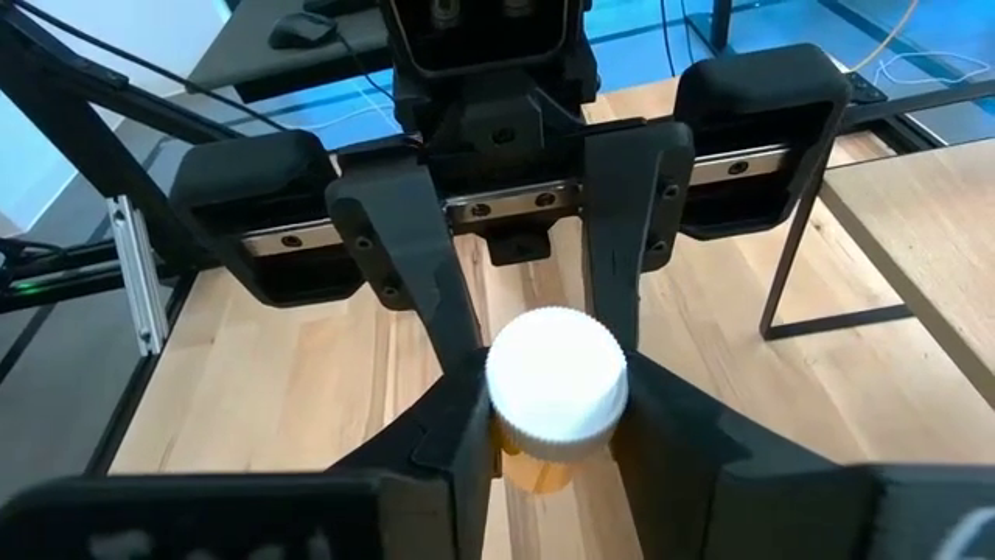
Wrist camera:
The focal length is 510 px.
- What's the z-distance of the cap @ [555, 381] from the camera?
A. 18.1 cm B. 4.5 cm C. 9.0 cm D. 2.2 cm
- C.
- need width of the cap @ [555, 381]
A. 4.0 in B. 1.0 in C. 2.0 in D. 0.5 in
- B.
